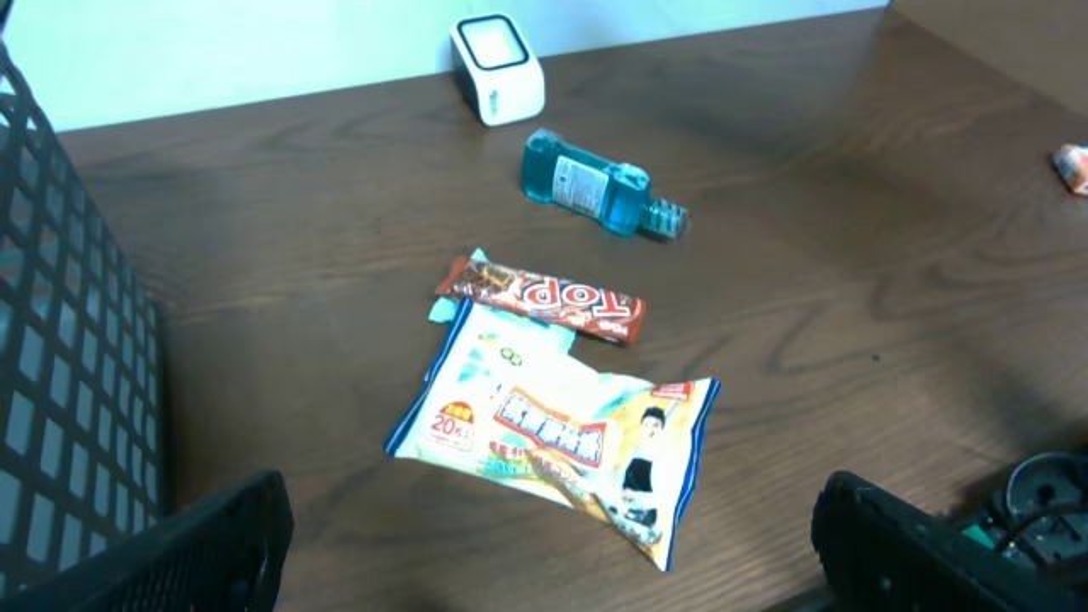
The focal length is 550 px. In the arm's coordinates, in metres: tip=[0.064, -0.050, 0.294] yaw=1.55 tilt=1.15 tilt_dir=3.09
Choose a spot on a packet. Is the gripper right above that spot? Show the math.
Packet: at (580, 306)
Going straight down, the gripper lands: below the picture
Error right in the picture ≈ 0.043 m
Error up in the picture ≈ 0.270 m
Picture right, in the arm's axes = (cos(yaw), sin(yaw)) = (cos(1.55), sin(1.55)) = (0.021, 1.000)
Picture up, in the arm's axes = (-sin(yaw), cos(yaw)) = (-1.000, 0.021)
Move = error right × picture right + error up × picture up = 0.043 × (0.021, 1.000) + 0.270 × (-1.000, 0.021) = (-0.269, 0.049) m
Goal = tip + move = (0.064, -0.050) + (-0.269, 0.049) = (-0.205, -0.001) m
Length of the move = √((-0.269)² + 0.049²) = 0.273 m
Lined up (within 0.02 m)? 0.273 ≥ 0.02, so no
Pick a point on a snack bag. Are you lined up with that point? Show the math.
Snack bag: at (583, 436)
Going straight down, the gripper lands: below the picture
Error right in the picture ≈ 0.043 m
Error up in the picture ≈ 0.149 m
Picture right, in the arm's axes = (cos(yaw), sin(yaw)) = (cos(1.55), sin(1.55)) = (0.021, 1.000)
Picture up, in the arm's axes = (-sin(yaw), cos(yaw)) = (-1.000, 0.021)
Move = error right × picture right + error up × picture up = 0.043 × (0.021, 1.000) + 0.149 × (-1.000, 0.021) = (-0.148, 0.046) m
Goal = tip + move = (0.064, -0.050) + (-0.148, 0.046) = (-0.084, -0.004) m
Length of the move = √((-0.148)² + 0.046²) = 0.155 m
Lined up (within 0.02 m)? 0.155 ≥ 0.02, so no
